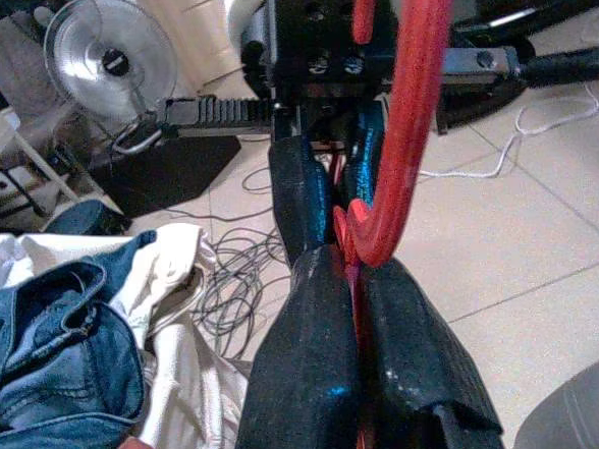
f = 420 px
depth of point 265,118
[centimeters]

16.5 cm or so.

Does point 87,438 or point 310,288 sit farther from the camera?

Farther: point 87,438

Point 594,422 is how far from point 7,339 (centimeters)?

I get 50.1 cm.

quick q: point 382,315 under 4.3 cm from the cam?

No

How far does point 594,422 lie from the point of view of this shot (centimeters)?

It's 35.4 cm away.

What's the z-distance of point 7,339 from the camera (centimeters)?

Depth: 34.5 cm.

